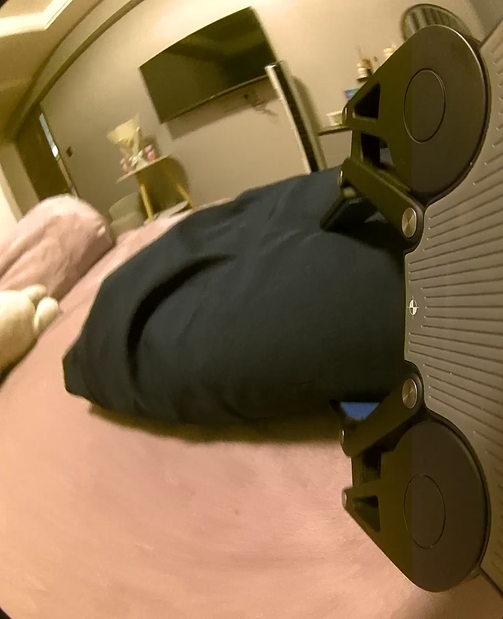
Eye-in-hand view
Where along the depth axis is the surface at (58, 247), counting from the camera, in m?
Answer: ~0.60 m
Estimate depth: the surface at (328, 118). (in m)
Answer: ~1.51 m
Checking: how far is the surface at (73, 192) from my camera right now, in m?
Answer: ~2.65 m
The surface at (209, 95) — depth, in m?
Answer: ~1.57 m
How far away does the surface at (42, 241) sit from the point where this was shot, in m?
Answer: ~0.58 m
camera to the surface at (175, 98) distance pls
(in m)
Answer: ~1.63 m
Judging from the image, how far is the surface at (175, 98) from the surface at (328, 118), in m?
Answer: ~1.10 m
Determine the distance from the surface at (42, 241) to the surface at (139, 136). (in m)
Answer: ~1.68 m
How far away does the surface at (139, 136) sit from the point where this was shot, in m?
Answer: ~1.78 m
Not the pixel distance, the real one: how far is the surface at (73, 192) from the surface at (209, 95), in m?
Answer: ~2.09 m
